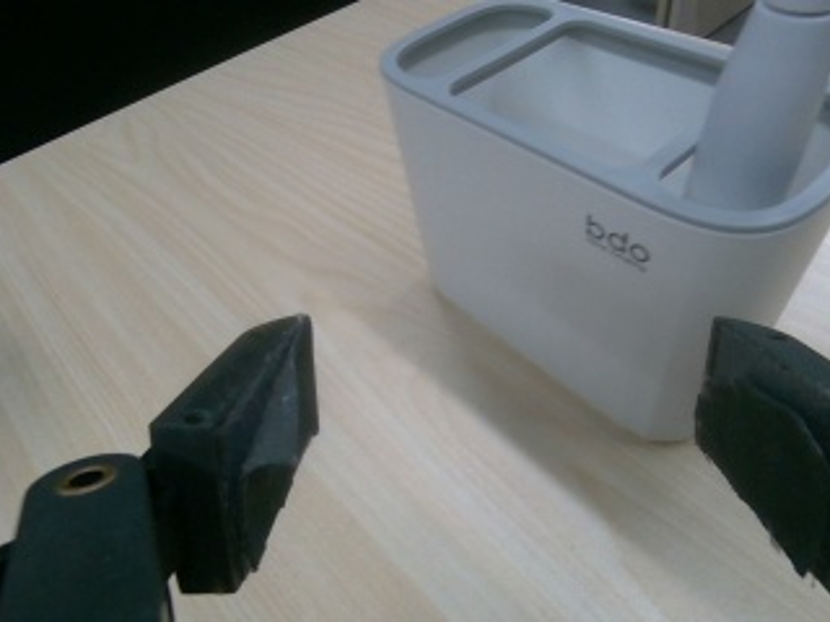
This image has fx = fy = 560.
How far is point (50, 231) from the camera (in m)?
0.343
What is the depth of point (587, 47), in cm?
21.2
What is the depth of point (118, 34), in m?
0.658
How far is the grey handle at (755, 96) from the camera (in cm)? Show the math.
Real size ≈ 2.2 cm
Edges: (719, 84), (815, 116)
Size in the image = sqrt((815 - 719)^2 + (116 - 84)^2) = 101 px
Distance from the camera = focal length * real size / size in the image = 560 * 2.2 / 101 = 12.2 cm
